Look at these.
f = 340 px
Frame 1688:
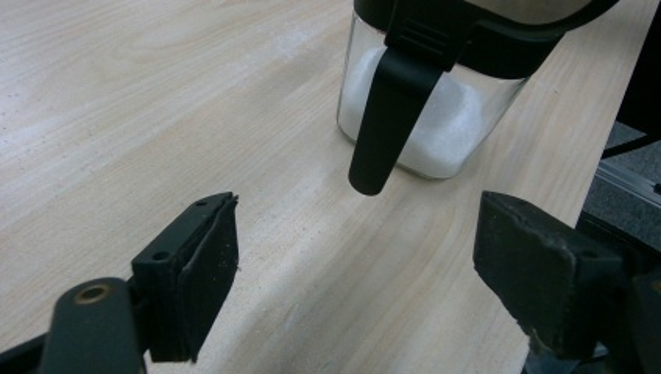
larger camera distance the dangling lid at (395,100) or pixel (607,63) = pixel (607,63)
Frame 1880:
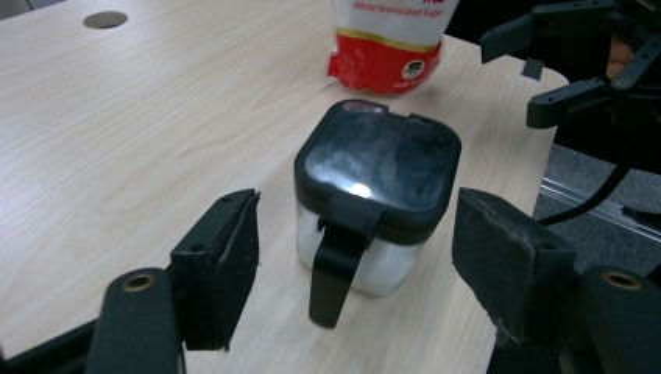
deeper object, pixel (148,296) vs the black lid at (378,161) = black lid at (378,161)
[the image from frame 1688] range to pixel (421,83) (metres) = 0.103
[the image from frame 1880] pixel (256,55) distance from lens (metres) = 0.379
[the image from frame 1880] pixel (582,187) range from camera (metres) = 1.101
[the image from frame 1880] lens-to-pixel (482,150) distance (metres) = 0.306
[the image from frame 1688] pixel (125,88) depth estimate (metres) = 0.184
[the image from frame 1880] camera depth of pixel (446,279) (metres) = 0.221
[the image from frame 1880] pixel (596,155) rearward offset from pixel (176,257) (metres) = 0.961
